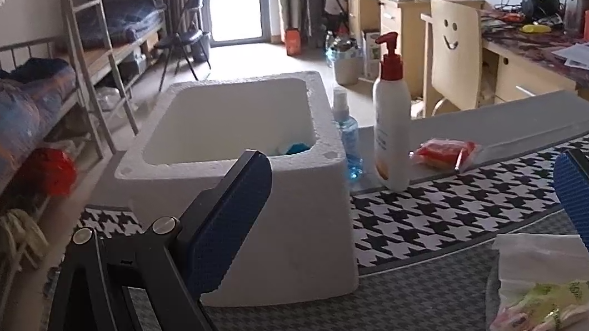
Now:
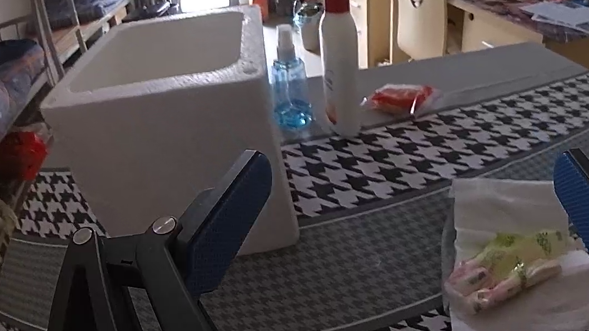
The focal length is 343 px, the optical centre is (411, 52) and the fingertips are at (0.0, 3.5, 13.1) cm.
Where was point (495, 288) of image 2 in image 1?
[533, 330]
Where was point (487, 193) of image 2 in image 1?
[528, 247]
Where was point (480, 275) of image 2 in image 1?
[521, 319]
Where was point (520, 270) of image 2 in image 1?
[555, 315]
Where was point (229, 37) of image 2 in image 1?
[294, 106]
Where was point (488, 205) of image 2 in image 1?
[528, 257]
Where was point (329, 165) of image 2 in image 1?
[381, 218]
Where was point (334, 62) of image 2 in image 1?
[387, 125]
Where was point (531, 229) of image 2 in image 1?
[565, 279]
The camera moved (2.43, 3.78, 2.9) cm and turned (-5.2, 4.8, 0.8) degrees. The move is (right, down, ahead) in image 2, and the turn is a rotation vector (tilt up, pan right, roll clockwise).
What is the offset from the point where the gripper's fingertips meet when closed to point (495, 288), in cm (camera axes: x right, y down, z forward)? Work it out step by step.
Same point in image 1: (533, 330)
Lens distortion: too large to triangulate
Estimated depth ≈ 17.5 cm
Right of the camera ≈ 5.3 cm
Down from the camera ≈ 14.9 cm
Offset = (right, down, depth) - fingertips = (5.3, 14.9, 17.5) - (0.0, 3.5, 13.1) = (5.3, 11.4, 4.4) cm
Between the fingers? no
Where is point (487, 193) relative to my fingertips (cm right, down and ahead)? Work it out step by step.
Same point in image 1: (528, 247)
Lens distortion: too large to triangulate
Estimated depth ≈ 26.9 cm
Right of the camera ≈ 6.5 cm
Down from the camera ≈ 12.0 cm
Offset = (right, down, depth) - fingertips = (6.5, 12.0, 26.9) - (0.0, 3.5, 13.1) = (6.5, 8.5, 13.8) cm
Between the fingers? no
